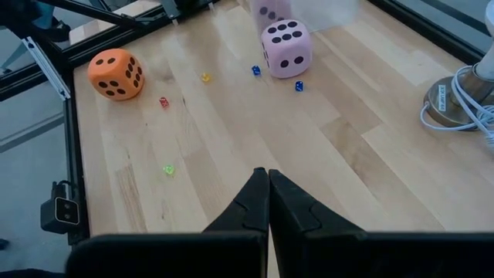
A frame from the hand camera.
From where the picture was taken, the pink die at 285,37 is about 445 mm away.
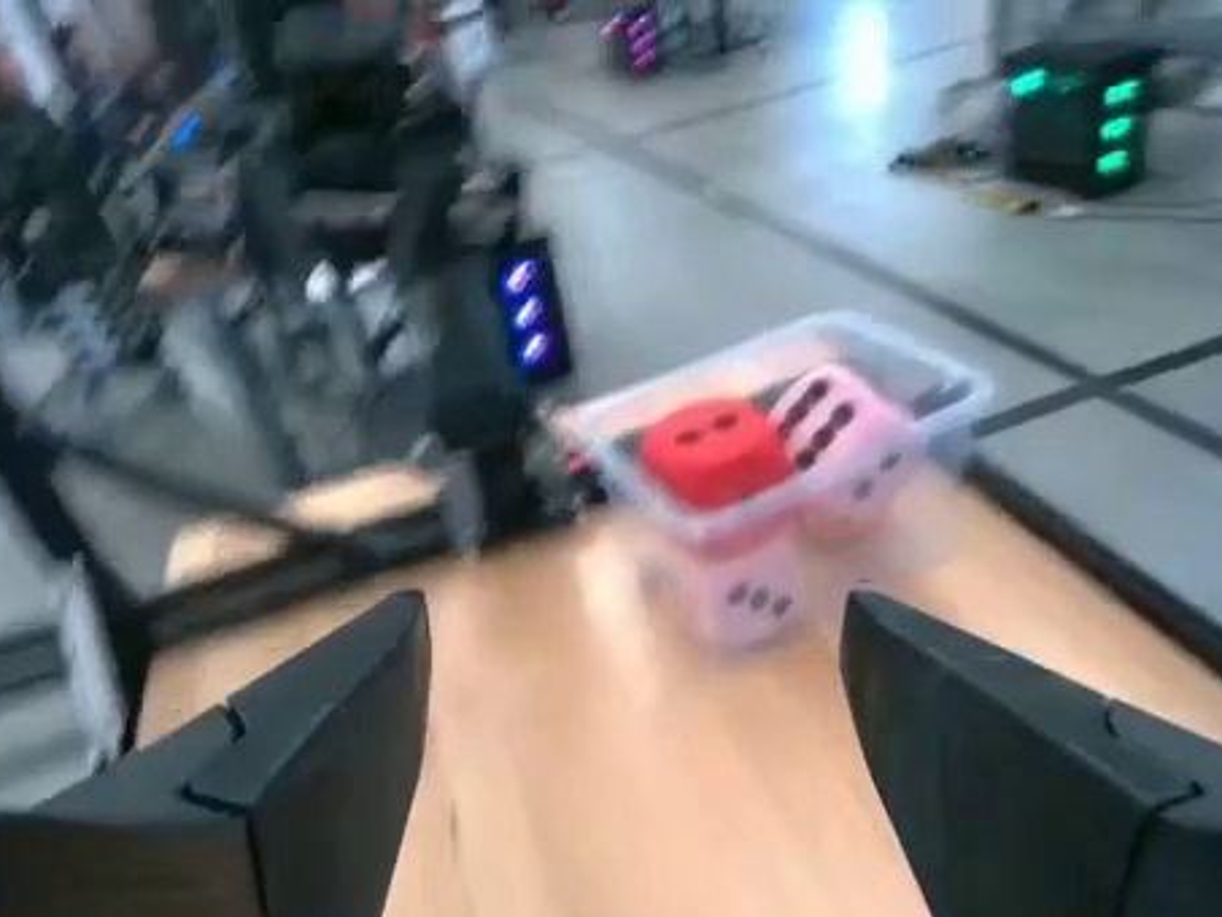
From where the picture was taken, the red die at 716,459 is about 557 mm away.
